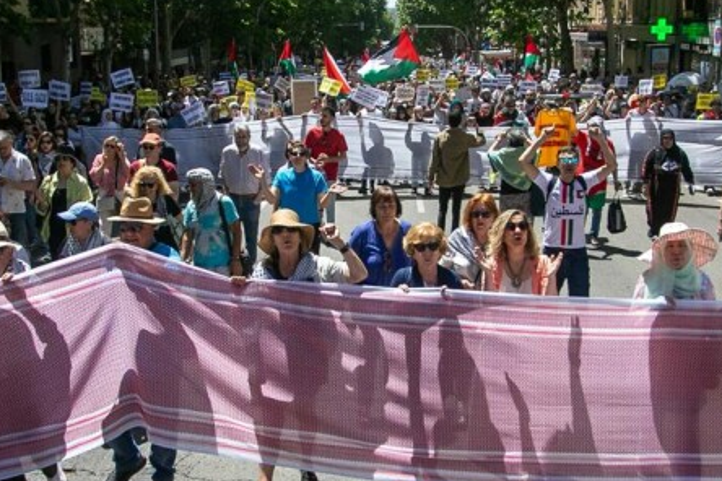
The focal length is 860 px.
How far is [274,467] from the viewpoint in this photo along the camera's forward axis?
4948 mm

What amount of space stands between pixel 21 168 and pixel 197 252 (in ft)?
12.3

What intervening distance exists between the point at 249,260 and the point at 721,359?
580 cm

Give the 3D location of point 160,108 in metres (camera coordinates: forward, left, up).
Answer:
(19.13, 4.49, 3.00)

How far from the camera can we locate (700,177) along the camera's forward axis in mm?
14714

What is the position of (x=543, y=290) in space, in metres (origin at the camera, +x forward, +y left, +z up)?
(5.23, -1.11, -0.29)

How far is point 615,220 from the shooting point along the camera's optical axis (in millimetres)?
11299

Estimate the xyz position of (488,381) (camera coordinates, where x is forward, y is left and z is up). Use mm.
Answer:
(4659, -680, -727)

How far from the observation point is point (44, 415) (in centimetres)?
477

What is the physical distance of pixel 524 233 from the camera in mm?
5104

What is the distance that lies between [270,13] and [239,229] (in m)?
41.3

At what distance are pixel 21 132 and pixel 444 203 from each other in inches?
309

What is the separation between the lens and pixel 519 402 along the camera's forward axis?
4.67 meters

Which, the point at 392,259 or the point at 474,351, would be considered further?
the point at 392,259

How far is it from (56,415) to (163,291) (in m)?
0.84

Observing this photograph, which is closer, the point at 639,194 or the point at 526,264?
the point at 526,264

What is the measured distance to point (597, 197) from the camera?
10659 mm

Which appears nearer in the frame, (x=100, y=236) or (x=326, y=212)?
(x=100, y=236)

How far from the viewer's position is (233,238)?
621cm

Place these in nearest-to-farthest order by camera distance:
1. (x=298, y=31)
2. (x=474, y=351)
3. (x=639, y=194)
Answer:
(x=474, y=351) → (x=639, y=194) → (x=298, y=31)

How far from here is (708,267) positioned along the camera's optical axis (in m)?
9.56

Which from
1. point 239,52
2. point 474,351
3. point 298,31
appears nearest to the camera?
point 474,351

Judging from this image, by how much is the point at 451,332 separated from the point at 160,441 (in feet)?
5.50
